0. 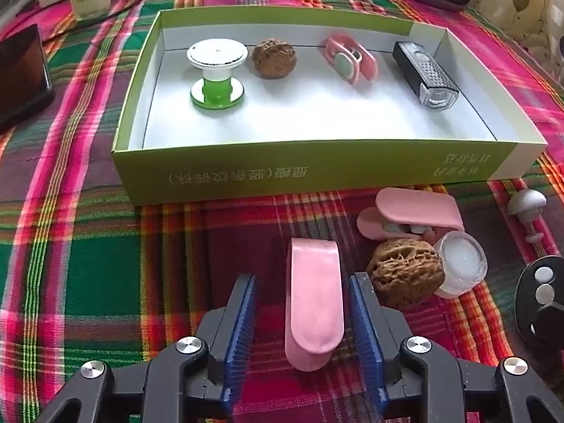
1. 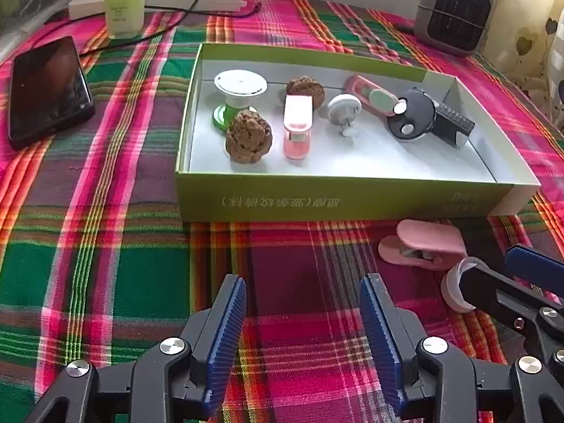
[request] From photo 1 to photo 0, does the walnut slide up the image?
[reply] yes
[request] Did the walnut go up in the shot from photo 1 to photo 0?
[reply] yes
